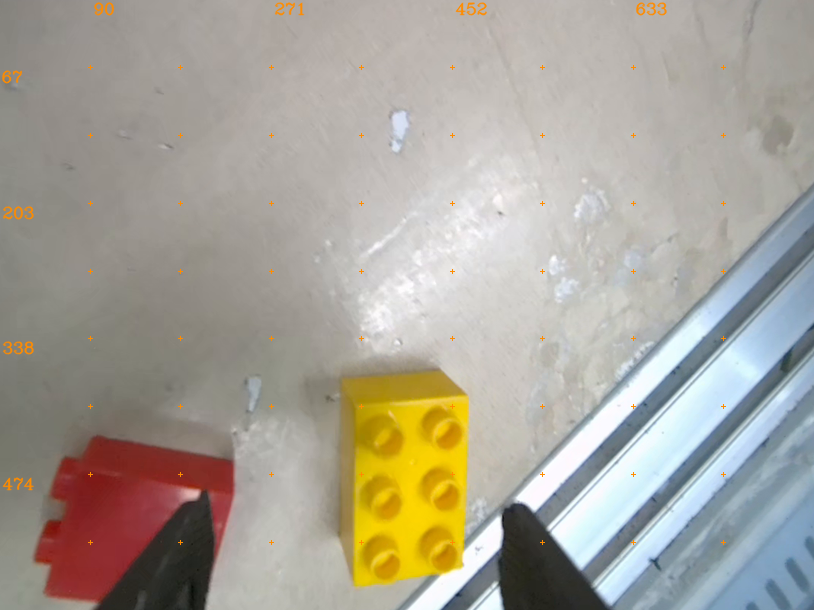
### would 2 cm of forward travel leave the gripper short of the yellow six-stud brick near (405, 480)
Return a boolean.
True

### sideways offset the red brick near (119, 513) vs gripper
Left: 5.7 cm.

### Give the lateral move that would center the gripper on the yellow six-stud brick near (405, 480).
Right: 1.3 cm.

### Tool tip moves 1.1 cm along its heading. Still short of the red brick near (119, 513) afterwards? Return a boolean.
True

